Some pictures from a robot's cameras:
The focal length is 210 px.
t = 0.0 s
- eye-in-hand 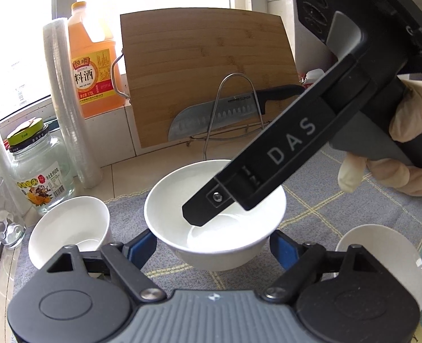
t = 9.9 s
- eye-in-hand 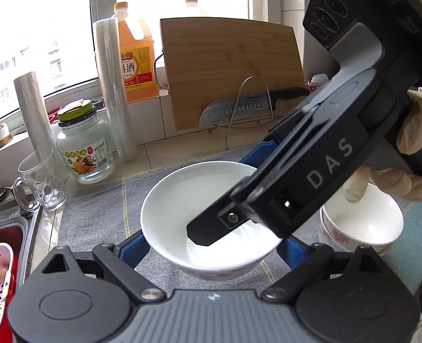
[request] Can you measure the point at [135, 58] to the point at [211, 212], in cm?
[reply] 42.3 cm
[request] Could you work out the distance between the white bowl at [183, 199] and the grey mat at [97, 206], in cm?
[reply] 20.9 cm
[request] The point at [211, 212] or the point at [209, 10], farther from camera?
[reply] The point at [209, 10]
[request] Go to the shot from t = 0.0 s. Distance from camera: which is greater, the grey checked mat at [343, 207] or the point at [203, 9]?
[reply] The point at [203, 9]
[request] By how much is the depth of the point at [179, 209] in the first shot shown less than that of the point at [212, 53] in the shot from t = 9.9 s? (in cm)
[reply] 22.1 cm
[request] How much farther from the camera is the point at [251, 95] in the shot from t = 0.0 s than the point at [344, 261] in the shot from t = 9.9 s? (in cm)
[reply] 28.2 cm
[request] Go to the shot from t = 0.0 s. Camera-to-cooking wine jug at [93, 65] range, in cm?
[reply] 30.6 cm
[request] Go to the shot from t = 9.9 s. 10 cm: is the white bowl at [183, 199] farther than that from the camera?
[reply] Yes
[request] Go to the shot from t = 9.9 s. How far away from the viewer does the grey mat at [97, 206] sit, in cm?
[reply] 31.0 cm
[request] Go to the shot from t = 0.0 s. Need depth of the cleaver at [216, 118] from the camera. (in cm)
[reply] 35.3 cm
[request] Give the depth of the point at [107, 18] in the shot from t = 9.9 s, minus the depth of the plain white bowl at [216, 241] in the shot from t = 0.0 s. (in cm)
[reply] 20.0 cm
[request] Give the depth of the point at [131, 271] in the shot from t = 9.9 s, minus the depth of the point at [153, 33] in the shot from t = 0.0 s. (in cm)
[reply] -22.7 cm
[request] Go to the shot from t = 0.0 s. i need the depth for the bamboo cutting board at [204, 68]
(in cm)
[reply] 33.9 cm
